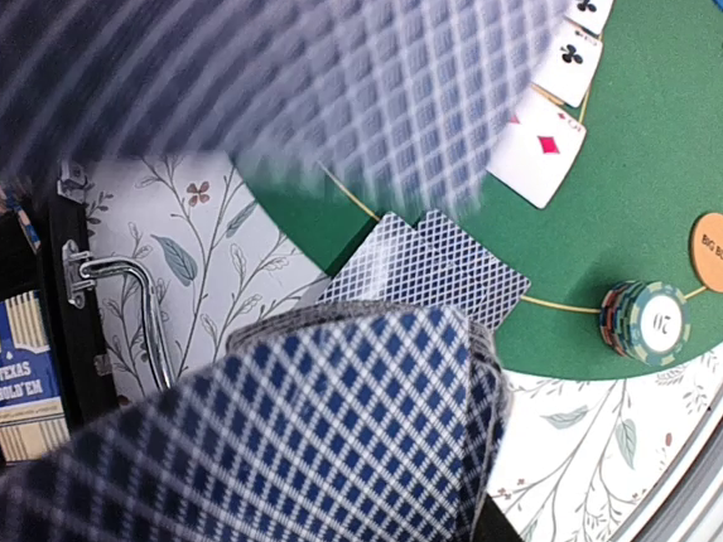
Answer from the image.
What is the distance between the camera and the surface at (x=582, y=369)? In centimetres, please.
Roughly 19.9 centimetres
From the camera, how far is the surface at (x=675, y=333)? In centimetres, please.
Roughly 16.6 centimetres
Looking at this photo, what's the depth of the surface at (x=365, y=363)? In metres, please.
Roughly 0.047 metres
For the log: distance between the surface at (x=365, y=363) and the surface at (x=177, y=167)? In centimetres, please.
Roughly 20.4 centimetres
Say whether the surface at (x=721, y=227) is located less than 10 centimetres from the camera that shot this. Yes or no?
No
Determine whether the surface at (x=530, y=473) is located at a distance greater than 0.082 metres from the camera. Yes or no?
Yes
